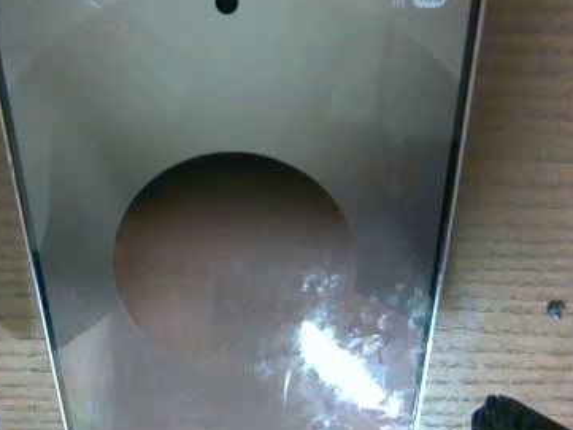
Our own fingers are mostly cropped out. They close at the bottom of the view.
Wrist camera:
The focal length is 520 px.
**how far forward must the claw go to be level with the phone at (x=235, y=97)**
2.1 cm

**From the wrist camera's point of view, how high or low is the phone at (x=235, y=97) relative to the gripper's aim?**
5.5 cm up

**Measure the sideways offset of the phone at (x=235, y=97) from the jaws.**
0.1 cm right

